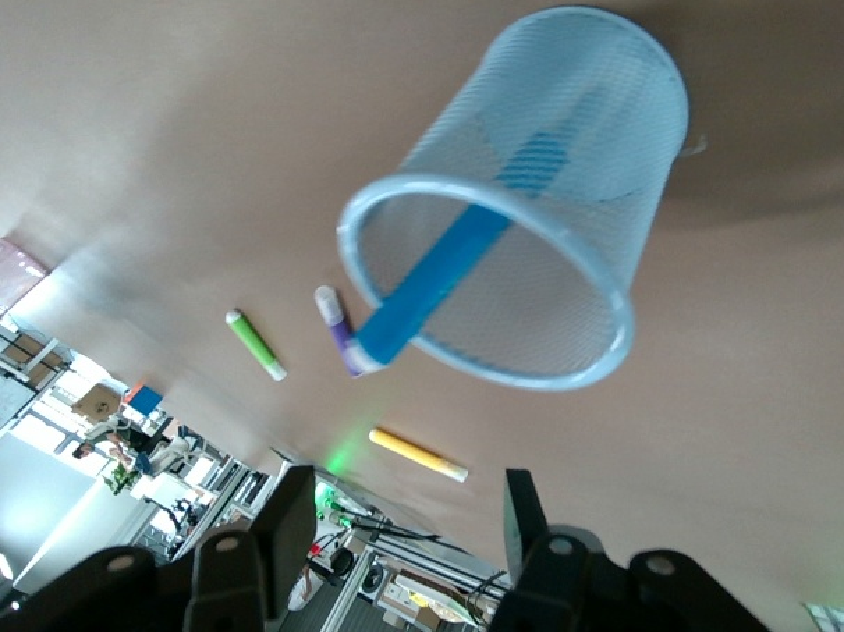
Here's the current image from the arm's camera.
Which way and how far, horizontally and vertically, to line the fingers up with the purple marker? Use a full sentence. To aim the arm at the purple marker, jog it 3.3 inches left and 1.2 inches up.
Along the approach direction, how far must the gripper still advance to reach the purple marker? Use a full sentence. The forward distance from the fingertips along the approach axis to the purple marker is 10.4 inches.
